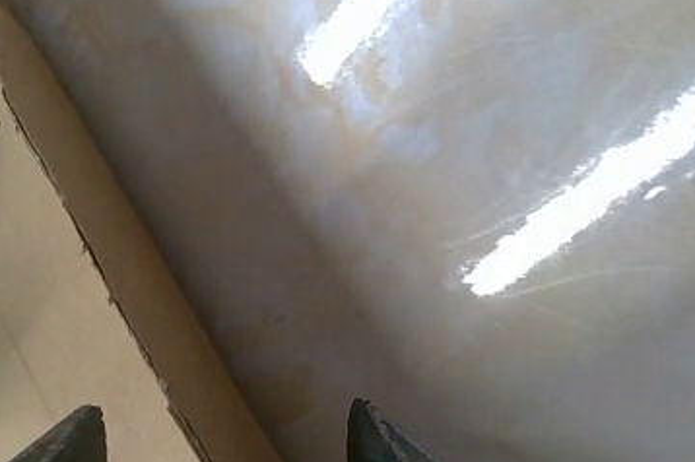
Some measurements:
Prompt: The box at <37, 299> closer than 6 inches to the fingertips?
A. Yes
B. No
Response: A

